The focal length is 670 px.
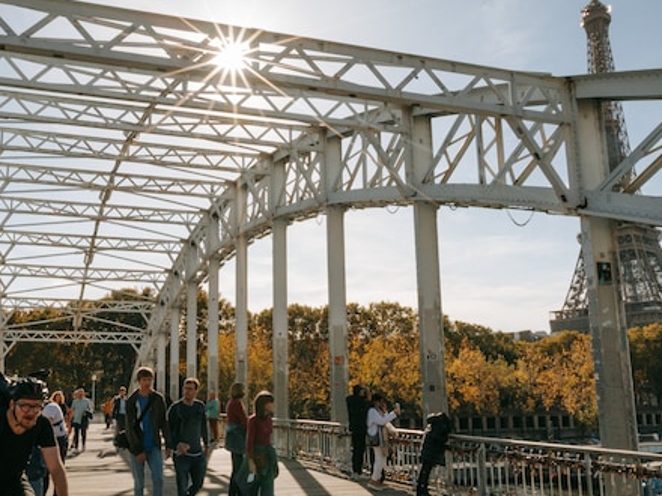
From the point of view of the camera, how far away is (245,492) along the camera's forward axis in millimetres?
7804

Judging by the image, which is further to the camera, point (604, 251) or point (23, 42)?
point (604, 251)

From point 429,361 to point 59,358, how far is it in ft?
183

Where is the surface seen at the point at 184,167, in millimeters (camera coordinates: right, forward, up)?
(-4386, 19683, 2319)

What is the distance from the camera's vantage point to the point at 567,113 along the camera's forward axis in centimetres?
1214

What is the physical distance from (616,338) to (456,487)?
3391mm

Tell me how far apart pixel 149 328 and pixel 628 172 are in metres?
31.7

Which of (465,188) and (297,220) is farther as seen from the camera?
(297,220)

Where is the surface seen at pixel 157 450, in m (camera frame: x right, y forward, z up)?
(-2.10, 7.68, -2.44)

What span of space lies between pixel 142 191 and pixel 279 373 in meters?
8.56

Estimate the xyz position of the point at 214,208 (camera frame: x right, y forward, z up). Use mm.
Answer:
(-4363, 24512, 1404)

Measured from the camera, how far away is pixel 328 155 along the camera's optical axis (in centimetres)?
1684

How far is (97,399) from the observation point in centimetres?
6416

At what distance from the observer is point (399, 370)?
44119mm

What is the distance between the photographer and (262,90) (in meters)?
12.3

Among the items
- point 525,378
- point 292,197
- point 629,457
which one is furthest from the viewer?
point 525,378

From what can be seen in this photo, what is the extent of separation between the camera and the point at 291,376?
46.9m

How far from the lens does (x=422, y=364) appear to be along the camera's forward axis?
41.5 feet

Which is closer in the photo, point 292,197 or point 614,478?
point 614,478

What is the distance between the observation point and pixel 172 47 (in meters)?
10.5

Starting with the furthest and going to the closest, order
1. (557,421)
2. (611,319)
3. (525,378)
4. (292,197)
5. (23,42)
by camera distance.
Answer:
(557,421), (525,378), (292,197), (611,319), (23,42)

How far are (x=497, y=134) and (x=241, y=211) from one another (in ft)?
35.1

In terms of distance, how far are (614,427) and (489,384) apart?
3946cm
